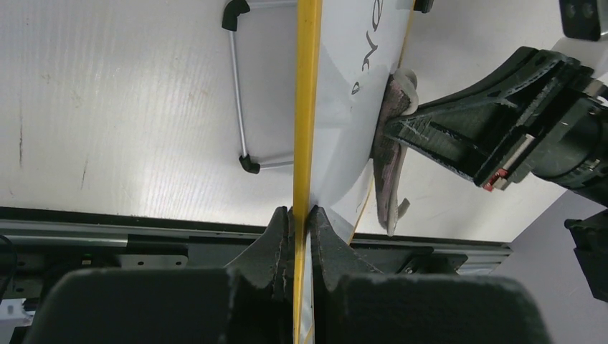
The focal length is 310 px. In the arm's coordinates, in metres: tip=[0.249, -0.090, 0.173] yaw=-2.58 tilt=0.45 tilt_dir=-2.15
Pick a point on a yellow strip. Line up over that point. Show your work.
Yellow strip: at (302, 185)
Spot straight below the gripper: (233, 87)
Gap right in the image ≈ -0.008 m (as if seen from straight overhead; perspective puts the point's pixel right of the landing spot)
Gap up in the image ≈ 0.034 m (as if seen from straight overhead; perspective puts the point's pixel below the landing spot)
Image right, in the arm's axes = (cos(yaw), sin(yaw)) = (cos(-2.58), sin(-2.58)) = (-0.846, -0.533)
Image up, in the arm's axes = (-sin(yaw), cos(yaw)) = (0.533, -0.846)
Move = gap right · image right + gap up · image up = -0.008 · (-0.846, -0.533) + 0.034 · (0.533, -0.846) = (0.025, -0.025) m
New position = tip + move = (0.249, -0.090) + (0.025, -0.025) = (0.274, -0.115) m
Distance to move = √(0.025² + (-0.025)²) = 0.035 m
Lined up before moving (within 0.02 m)? 0.035 ≥ 0.02, so no
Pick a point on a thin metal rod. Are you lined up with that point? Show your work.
Thin metal rod: at (233, 43)
Spot straight below the gripper: (233, 87)
Gap right in the image ≈ 0.005 m
Gap up in the image ≈ 0.035 m
Image right, in the arm's axes = (cos(yaw), sin(yaw)) = (cos(-2.58), sin(-2.58)) = (-0.846, -0.533)
Image up, in the arm's axes = (-sin(yaw), cos(yaw)) = (0.533, -0.846)
Move = gap right · image right + gap up · image up = 0.005 · (-0.846, -0.533) + 0.035 · (0.533, -0.846) = (0.014, -0.032) m
New position = tip + move = (0.249, -0.090) + (0.014, -0.032) = (0.263, -0.122) m
Distance to move = √(0.014² + (-0.032)²) = 0.035 m
Lined up (within 0.02 m)? 0.035 ≥ 0.02, so no
